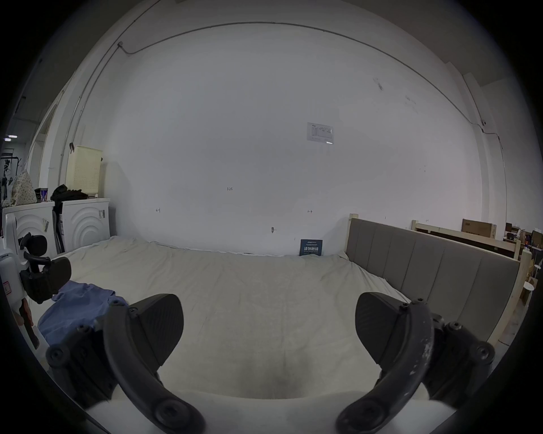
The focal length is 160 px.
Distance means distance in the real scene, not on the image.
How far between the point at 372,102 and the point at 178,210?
6.760 feet

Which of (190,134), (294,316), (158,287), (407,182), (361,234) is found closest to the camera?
(294,316)

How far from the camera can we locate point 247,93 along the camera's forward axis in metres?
1.074

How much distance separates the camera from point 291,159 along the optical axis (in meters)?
1.154

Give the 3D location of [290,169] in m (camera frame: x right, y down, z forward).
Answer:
(0.142, -0.361, 1.162)

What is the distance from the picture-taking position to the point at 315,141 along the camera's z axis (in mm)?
1146

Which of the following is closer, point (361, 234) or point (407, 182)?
point (361, 234)

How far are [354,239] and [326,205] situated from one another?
1.111 feet

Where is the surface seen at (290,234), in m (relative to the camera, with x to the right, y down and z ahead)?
(0.144, 0.130, 1.208)

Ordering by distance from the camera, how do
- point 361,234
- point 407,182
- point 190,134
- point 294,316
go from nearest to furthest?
1. point 294,316
2. point 361,234
3. point 190,134
4. point 407,182

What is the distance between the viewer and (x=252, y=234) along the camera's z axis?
1195 mm

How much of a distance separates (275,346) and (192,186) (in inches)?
46.15

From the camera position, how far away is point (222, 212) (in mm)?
1171

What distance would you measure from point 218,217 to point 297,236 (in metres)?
0.619

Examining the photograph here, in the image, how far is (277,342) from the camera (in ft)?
1.189

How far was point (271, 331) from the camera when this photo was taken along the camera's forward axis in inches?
15.87

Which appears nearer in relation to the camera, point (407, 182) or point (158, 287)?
point (158, 287)

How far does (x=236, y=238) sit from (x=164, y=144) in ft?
3.372

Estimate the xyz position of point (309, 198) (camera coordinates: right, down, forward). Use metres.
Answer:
(0.285, -0.142, 1.189)

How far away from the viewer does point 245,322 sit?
1.426ft

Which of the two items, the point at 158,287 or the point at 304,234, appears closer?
the point at 158,287

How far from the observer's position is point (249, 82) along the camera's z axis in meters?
1.060

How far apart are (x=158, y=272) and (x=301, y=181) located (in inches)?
43.11
